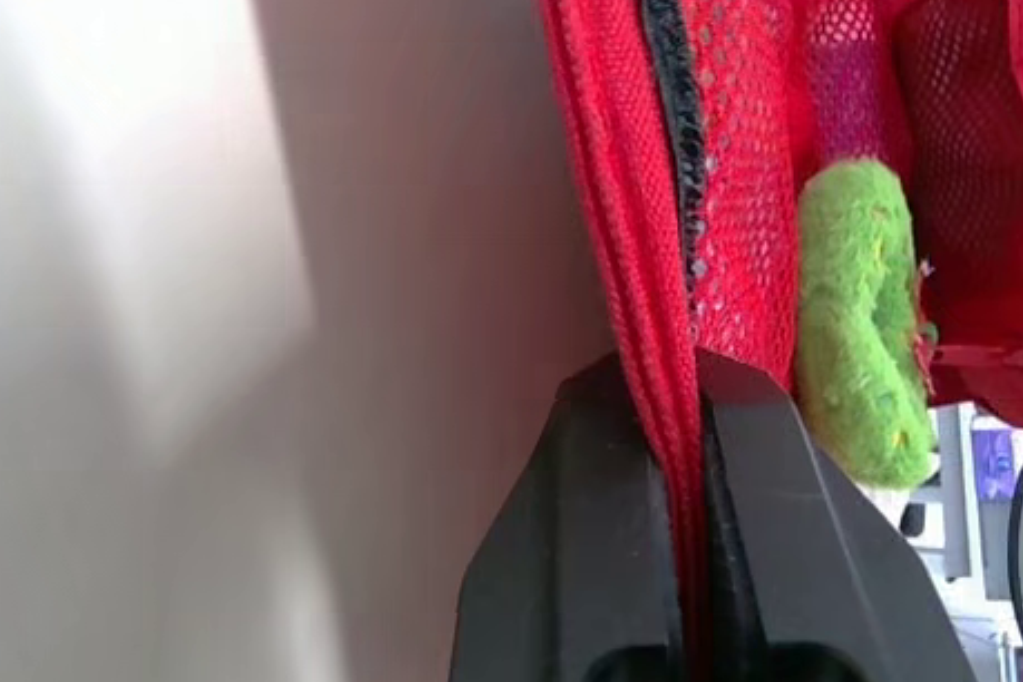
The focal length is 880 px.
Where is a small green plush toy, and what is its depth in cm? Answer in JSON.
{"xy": [861, 380], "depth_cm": 18.9}
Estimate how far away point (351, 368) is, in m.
0.092
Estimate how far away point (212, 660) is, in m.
0.077
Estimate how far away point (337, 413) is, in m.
0.089
